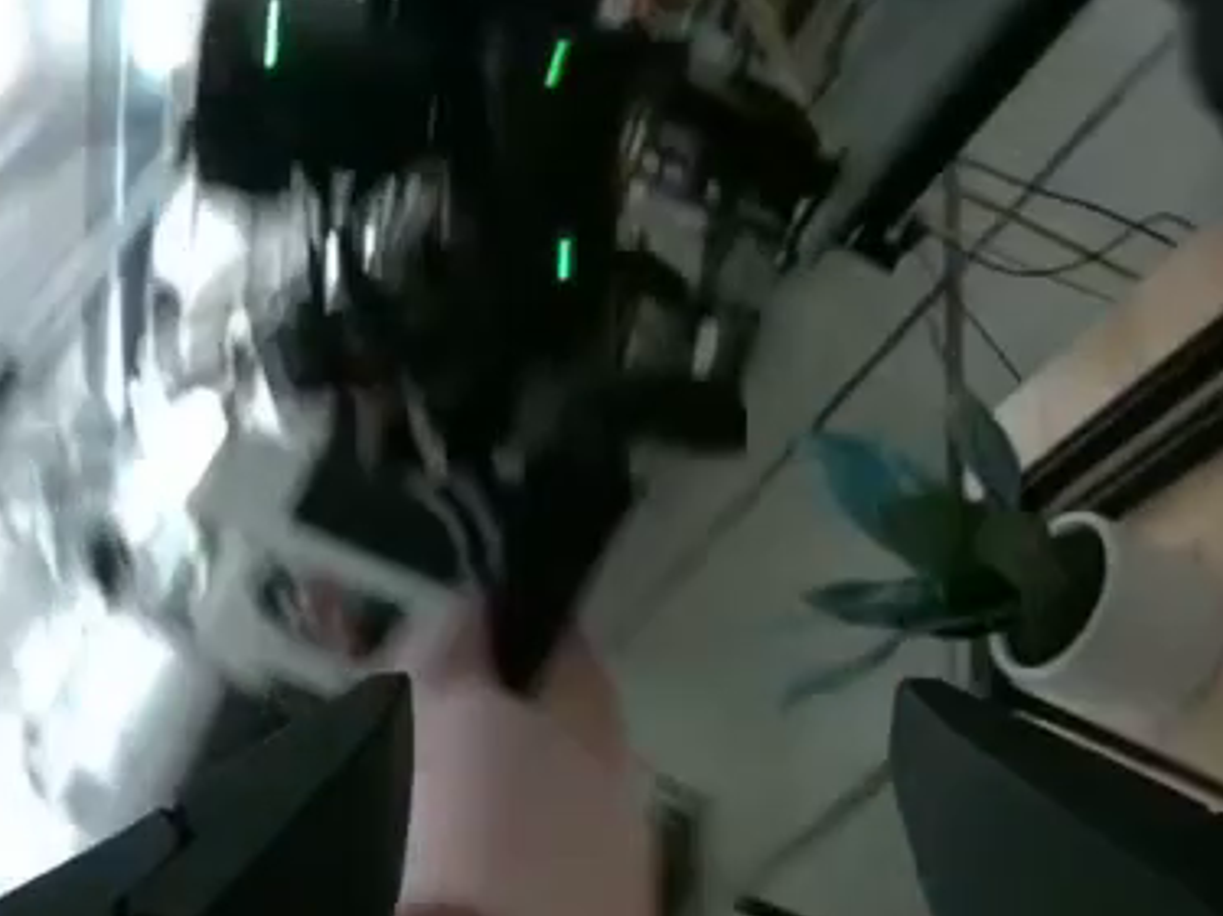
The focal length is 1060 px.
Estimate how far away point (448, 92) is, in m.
0.283
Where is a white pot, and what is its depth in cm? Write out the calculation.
Pixel: (1133, 669)
Endpoints: (1080, 711), (1151, 547)
Apparent size = √((1151 − 1080)² + (711 − 547)²) = 179 px
True size ≈ 9.4 cm
Distance = focal length × true size ÷ apparent size = 1060 × 9.4 ÷ 179 = 55.7 cm
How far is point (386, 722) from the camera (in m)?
0.092
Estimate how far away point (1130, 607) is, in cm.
52.9
